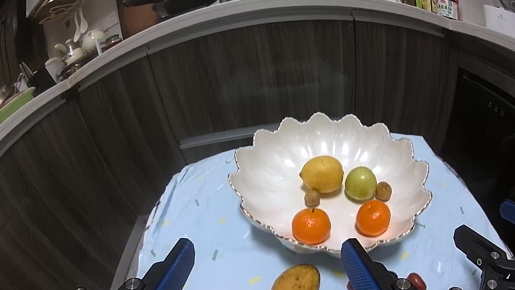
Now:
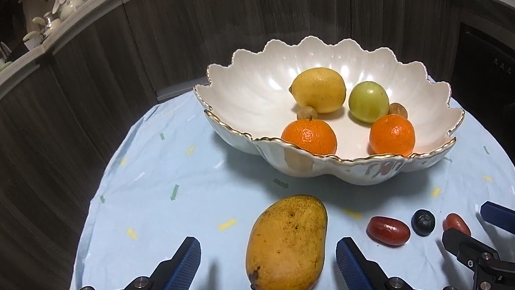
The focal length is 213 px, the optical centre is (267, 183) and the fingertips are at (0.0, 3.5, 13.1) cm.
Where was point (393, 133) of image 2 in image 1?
[372, 218]
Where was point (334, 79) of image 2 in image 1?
[334, 168]
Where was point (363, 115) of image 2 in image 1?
[355, 195]
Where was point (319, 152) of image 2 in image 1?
[317, 238]
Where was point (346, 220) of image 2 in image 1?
[333, 279]
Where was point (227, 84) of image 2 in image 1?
[251, 166]
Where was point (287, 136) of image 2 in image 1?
[297, 224]
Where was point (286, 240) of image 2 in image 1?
out of view
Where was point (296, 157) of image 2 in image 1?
[300, 247]
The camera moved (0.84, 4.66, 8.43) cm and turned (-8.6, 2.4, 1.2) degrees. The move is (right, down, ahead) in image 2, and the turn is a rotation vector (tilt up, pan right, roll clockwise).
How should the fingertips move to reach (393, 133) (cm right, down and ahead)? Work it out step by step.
Match in image 1: (372, 218)
Lens distortion: too large to triangulate
Estimated depth ≈ 15.6 cm
Right of the camera ≈ 10.8 cm
Down from the camera ≈ -4.3 cm
Offset = (right, down, depth) - fingertips = (10.8, -4.3, 15.6) - (0.0, 3.5, 13.1) = (10.8, -7.8, 2.5) cm
Would closing now pinch that exact spot? no
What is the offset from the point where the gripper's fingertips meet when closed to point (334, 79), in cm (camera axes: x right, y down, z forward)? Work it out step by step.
Match in image 1: (334, 168)
Lens distortion: too large to triangulate
Estimated depth ≈ 20.4 cm
Right of the camera ≈ 7.3 cm
Down from the camera ≈ -11.3 cm
Offset = (right, down, depth) - fingertips = (7.3, -11.3, 20.4) - (0.0, 3.5, 13.1) = (7.3, -14.8, 7.3) cm
Would closing now pinch that exact spot? no
